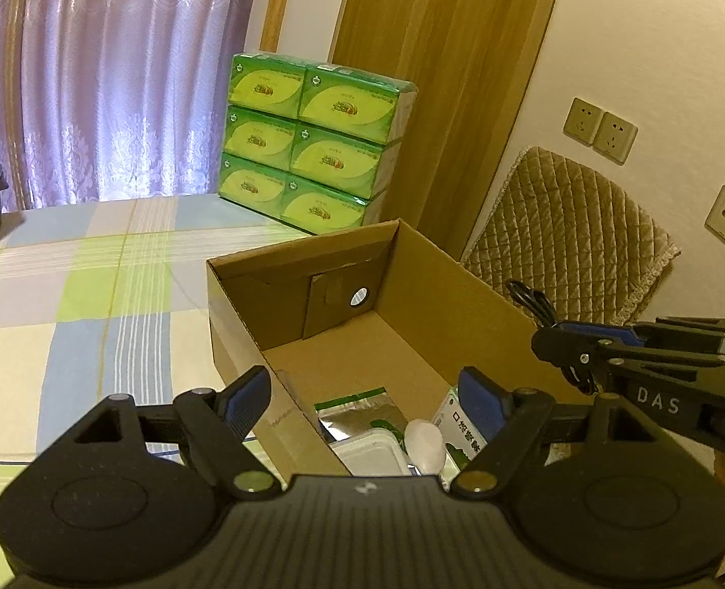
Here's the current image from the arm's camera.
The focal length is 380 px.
Operator: What distance separates pixel 379,317 from the camera? A rough figure will do. Say it as you would aloud.
Robot: forty-seven centimetres
Operator: Work out how far pixel 598,40 is from the camera's viewpoint. A rough figure will do. Say it as you would aloud.
Robot: fifty-seven centimetres
Operator: I want to know how far pixel 672,277 is from the camera. A rough figure will do. Say it as you would aloud.
Robot: fifty-five centimetres
Operator: Find how much deeper pixel 539,168 is than pixel 292,129 in this image. A rough figure will do. Say it as you would aloud.
Robot: twenty-three centimetres
Operator: Need depth of pixel 345,84 from the camera. A rough figure will do. Say it as you would aloud.
Robot: forty-four centimetres
Operator: Pixel 438,45 closer than 30 centimetres to the lens?
Robot: no
